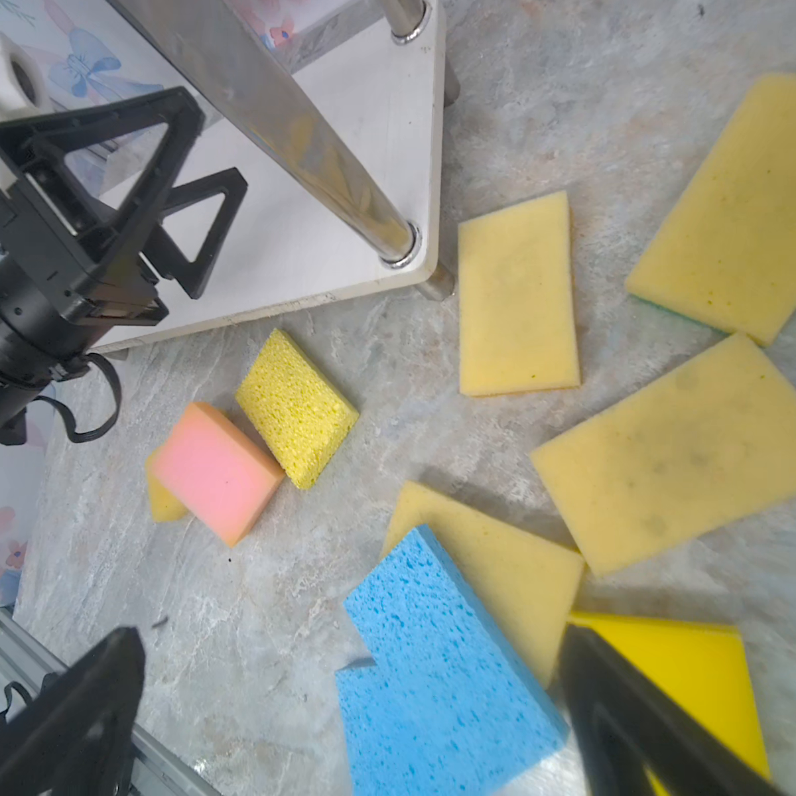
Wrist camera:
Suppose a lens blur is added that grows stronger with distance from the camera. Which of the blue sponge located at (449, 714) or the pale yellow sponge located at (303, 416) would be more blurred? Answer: the pale yellow sponge
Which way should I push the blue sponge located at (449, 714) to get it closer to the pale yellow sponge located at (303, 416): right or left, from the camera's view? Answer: left
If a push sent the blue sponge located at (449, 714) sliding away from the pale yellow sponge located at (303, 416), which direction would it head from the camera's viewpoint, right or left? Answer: right
